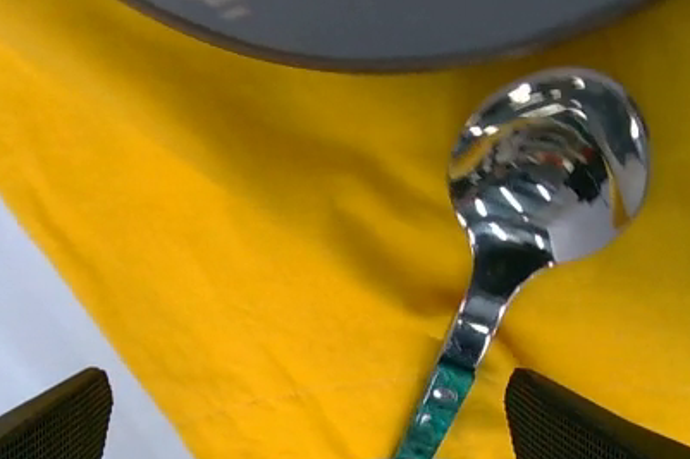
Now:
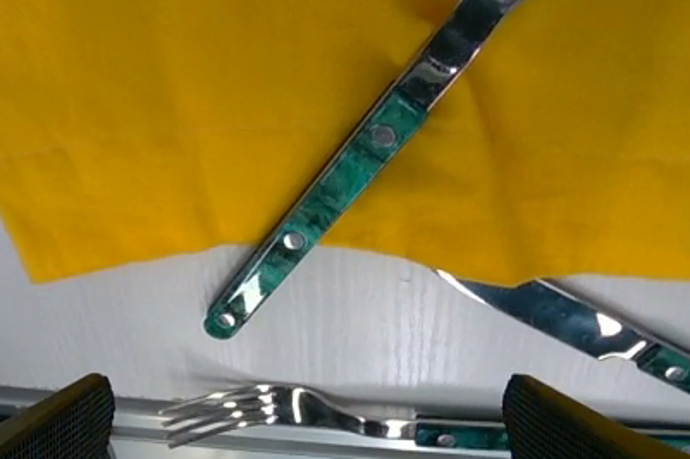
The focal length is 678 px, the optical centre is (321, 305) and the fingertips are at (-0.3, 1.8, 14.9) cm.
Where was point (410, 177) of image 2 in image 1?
[485, 417]
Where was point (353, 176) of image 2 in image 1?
[434, 421]
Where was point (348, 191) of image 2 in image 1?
[436, 431]
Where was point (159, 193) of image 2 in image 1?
[298, 433]
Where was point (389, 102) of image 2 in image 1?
[441, 367]
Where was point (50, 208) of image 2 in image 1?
[226, 450]
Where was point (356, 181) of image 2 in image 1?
[439, 425]
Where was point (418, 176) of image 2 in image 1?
[492, 416]
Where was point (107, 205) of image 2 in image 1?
[264, 444]
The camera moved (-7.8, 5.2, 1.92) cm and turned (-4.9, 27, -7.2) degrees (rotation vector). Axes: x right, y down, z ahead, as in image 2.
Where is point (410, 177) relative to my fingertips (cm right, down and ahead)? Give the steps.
Same point in image 1: (485, 417)
Lens distortion: small
Corrected for the turn = (485, 417) rotated by (4.9, -27, 7.2) degrees = (148, 357)
Disparity in x = 148 − 410 = -262 px
Pixels from centre = 148 − 321 = -173 px
Depth = (focal length × move right − pixels from centre × move ahead) / disparity = (678 × (-7.8) − (-173) × 1.92) / (-262) = (-5288.4 − (-332.16)) / (-262) = -4956.24 / (-262) = 18.9 cm
Right of the camera = (x − centre x) × depth / focal length = (410 − 321) × 18.9 / 678 = 2.5 cm
Down from the camera = (y − centre y) × depth / focal length = (177 − 305) × 18.9 / 678 = -3.6 cm
From the fingertips = (right, down, depth) − fingertips = (2.5, -3.6, 18.9) − (-0.3, 1.8, 14.9) = (2.8, -5.4, 4.0) cm
Between the fingers? no
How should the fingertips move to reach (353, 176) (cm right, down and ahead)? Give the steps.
Same point in image 1: (434, 421)
Lens distortion: small
Corrected for the turn = (434, 421) rotated by (4.9, -27, 7.2) degrees = (95, 357)
Disparity in x = 95 − 353 = -258 px
Pixels from centre = 95 − 321 = -226 px
Depth = (focal length × move right − pixels from centre × move ahead) / disparity = (678 × (-7.8) − (-226) × 1.92) / (-258) = (-5288.4 − (-433.92)) / (-258) = -4854.48 / (-258) = 18.8 cm
Right of the camera = (x − centre x) × depth / focal length = (353 − 321) × 18.8 / 678 = 0.9 cm
Down from the camera = (y − centre y) × depth / focal length = (176 − 305) × 18.8 / 678 = -3.6 cm
From the fingertips = (right, down, depth) − fingertips = (0.9, -3.6, 18.8) − (-0.3, 1.8, 14.9) = (1.2, -5.4, 3.9) cm
Between the fingers? no
